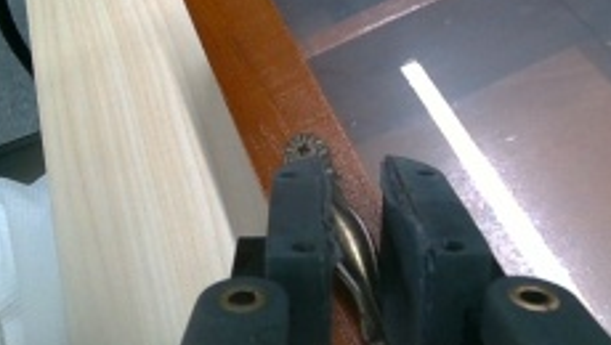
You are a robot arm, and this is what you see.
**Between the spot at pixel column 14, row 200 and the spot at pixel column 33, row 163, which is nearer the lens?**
the spot at pixel column 14, row 200

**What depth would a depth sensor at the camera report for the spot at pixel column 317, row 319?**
about 7.9 cm

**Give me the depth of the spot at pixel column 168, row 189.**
about 21.1 cm

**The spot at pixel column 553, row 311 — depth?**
about 6.8 cm

